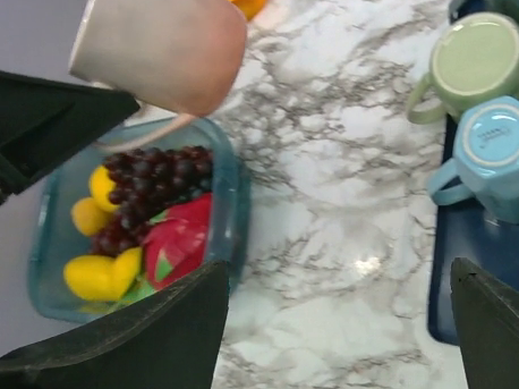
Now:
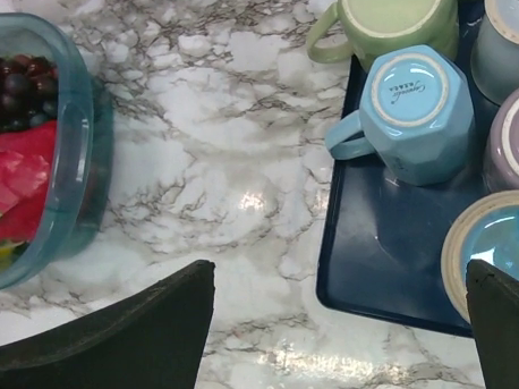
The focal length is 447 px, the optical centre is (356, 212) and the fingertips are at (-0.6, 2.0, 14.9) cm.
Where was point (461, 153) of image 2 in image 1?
out of view
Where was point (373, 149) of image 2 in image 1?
[470, 192]
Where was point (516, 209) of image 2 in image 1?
out of view
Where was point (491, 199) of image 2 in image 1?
out of view
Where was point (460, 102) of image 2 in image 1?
out of view
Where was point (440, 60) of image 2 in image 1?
out of view
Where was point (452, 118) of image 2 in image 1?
out of view
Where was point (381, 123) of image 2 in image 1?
[473, 165]
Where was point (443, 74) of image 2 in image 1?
out of view
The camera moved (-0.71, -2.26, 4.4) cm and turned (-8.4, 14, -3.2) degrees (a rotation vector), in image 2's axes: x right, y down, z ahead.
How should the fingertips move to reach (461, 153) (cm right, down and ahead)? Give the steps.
Match in image 1: out of view, so can't triangulate
Estimated depth ≈ 32.4 cm
Right of the camera = (x − centre x) × depth ÷ focal length = (461 − 356) × 32.4 ÷ 447 = 7.6 cm
Down from the camera = (y − centre y) × depth ÷ focal length = (153 − 212) × 32.4 ÷ 447 = -4.3 cm
Offset = (right, down, depth) − fingertips = (7.6, -4.3, 32.4) − (-0.6, 2.0, 14.9) = (8.2, -6.3, 17.5) cm
Is that point where the fingertips would close? no
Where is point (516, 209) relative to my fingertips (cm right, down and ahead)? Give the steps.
Match in image 1: out of view, so can't triangulate
Estimated depth ≈ 24.8 cm
Right of the camera = (x − centre x) × depth ÷ focal length = (516 − 356) × 24.8 ÷ 447 = 8.9 cm
Down from the camera = (y − centre y) × depth ÷ focal length = (209 − 212) × 24.8 ÷ 447 = -0.2 cm
Offset = (right, down, depth) − fingertips = (8.9, -0.2, 24.8) − (-0.6, 2.0, 14.9) = (9.5, -2.2, 9.9) cm
Is that point where the fingertips would close? no
